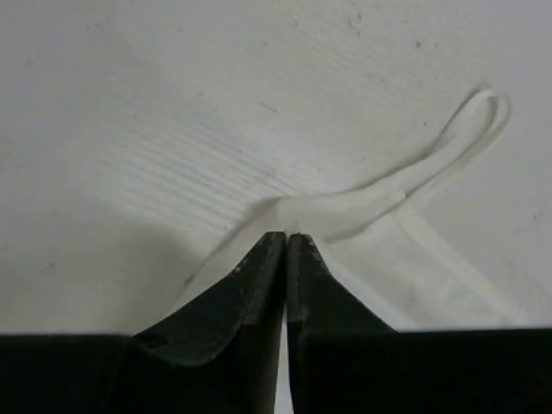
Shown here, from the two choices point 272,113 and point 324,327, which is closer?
point 324,327

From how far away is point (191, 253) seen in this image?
0.231m

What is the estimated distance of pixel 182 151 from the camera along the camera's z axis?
0.228m

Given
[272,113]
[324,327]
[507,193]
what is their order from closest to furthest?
[324,327]
[272,113]
[507,193]

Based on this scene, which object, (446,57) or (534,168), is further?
(534,168)

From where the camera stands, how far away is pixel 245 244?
241mm

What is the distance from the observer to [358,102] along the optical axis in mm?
264

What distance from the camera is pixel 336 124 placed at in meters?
0.259

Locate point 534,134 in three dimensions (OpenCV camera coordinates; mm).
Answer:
(164, -46, 317)

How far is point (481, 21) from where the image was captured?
0.297 meters

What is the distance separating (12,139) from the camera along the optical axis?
7.93 inches

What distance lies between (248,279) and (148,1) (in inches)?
6.38

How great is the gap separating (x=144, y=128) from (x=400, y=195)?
0.137 meters

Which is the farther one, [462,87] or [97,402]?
[462,87]

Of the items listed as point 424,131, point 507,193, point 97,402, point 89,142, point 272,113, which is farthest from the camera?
point 507,193

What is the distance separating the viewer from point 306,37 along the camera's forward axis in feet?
0.823

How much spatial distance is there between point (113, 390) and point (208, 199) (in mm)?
202

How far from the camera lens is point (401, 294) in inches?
10.92

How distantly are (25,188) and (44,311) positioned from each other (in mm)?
49

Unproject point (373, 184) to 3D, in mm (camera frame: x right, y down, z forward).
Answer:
(51, -12, 268)

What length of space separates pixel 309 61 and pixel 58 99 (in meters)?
0.115

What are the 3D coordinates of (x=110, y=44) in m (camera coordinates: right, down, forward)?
(-0.069, -0.068, 0.215)

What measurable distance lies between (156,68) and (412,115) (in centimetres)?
13.8
